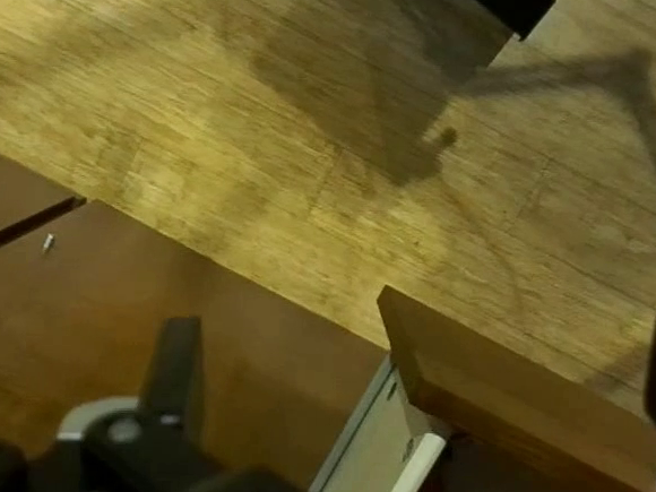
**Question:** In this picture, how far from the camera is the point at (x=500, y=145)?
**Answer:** ~1.43m

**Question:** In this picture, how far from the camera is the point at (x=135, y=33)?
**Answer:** ~1.37m

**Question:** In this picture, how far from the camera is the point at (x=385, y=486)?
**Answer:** ~0.49m

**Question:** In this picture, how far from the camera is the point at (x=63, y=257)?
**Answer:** ~1.03m

